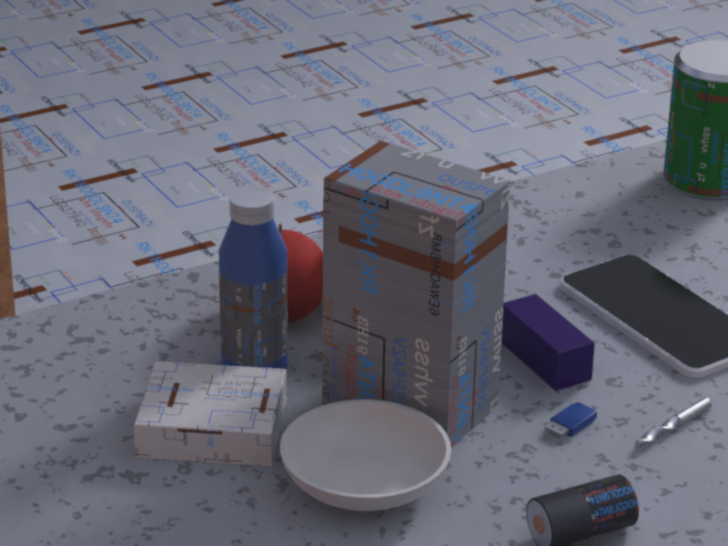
<question>How far does the plug at (571, 420) lie from the point of view of this shot (metres)?</question>
<answer>1.39 m.</answer>
<question>Depth of the phone at (654, 313) from the viewer (metres)?</question>
<answer>1.51 m.</answer>
<question>how far the phone at (654, 313) from the plug at (571, 420)
[metres]</question>
<answer>0.16 m.</answer>
<question>Please tell me the depth of the box at (414, 285) as seen from the camera. [metres]</question>
<answer>1.32 m.</answer>
<question>Give an estimate of the distance between pixel (399, 485) and the box at (414, 285). [metres]</question>
<answer>0.13 m.</answer>
<question>Quick one: depth of pixel (302, 268) (metres)?</question>
<answer>1.47 m.</answer>
